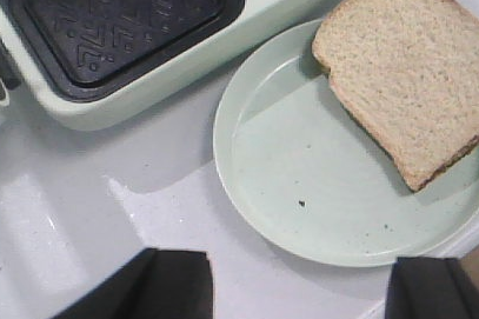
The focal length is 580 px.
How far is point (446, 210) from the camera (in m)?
0.37
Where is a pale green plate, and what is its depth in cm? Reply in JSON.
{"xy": [304, 173], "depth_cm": 38.7}
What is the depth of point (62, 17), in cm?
38.4
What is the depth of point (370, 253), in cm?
35.9
